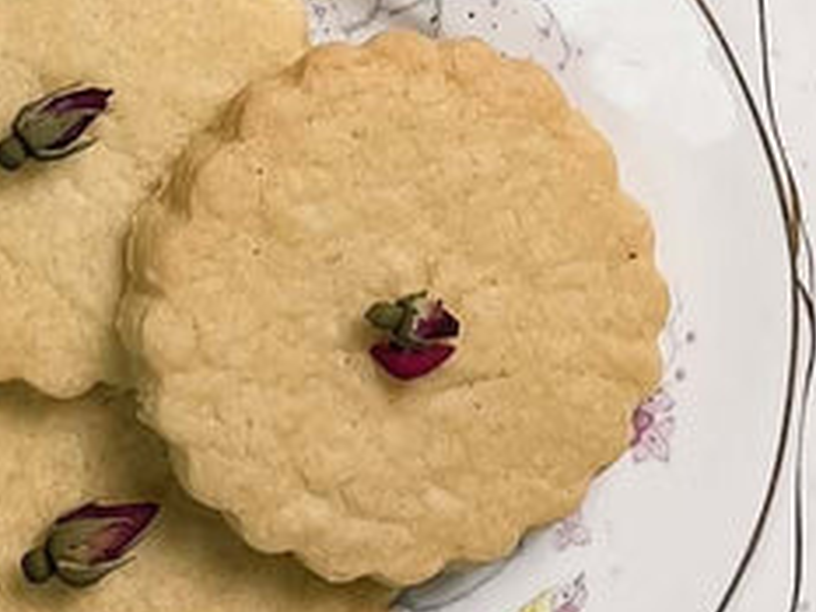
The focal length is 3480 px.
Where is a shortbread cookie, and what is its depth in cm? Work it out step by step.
Pixel: (365, 243)
Edges: (243, 536), (544, 78)
Apparent size = √((544 - 243)² + (536 - 78)²) = 548 px
Actual size ≈ 7.5 cm
Distance = focal length × actual size / apparent size = 3480 × 7.5 / 548 = 47.6 cm
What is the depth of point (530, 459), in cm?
47.5
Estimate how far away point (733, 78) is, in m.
0.49
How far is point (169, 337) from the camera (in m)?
0.47
